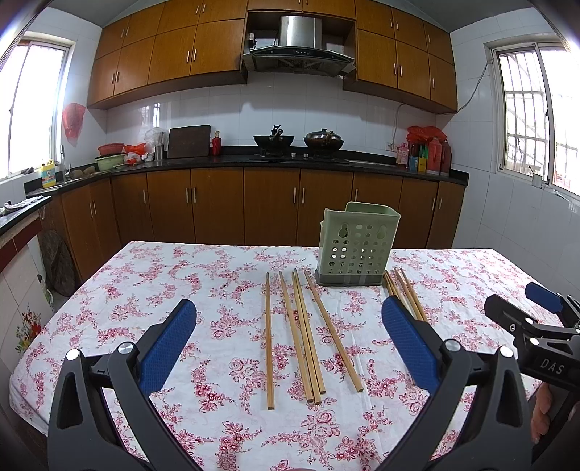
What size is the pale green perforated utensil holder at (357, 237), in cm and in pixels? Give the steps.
Real span ~ 15.7 cm
Edge pixels: (352, 285), (362, 203)
Apparent span = sqrt((362 - 352)**2 + (285 - 203)**2) = 83 px
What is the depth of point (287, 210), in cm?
156.8
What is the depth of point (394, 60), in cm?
131.6
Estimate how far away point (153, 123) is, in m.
1.727
